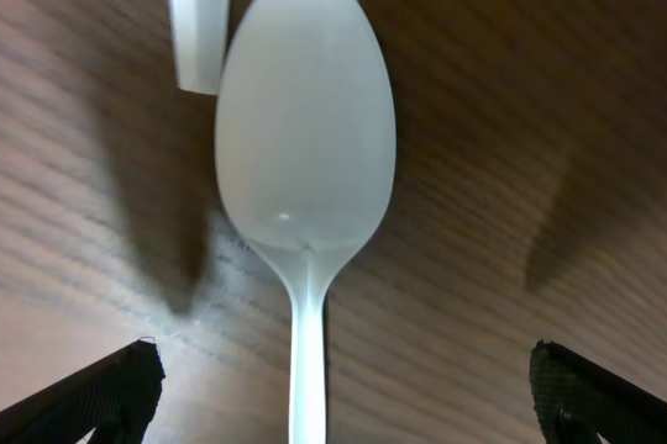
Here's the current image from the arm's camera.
1. Current distance from fingertips to the white plastic spoon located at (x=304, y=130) in meters? Tell me briefly.
Around 0.055 metres to the white plastic spoon.
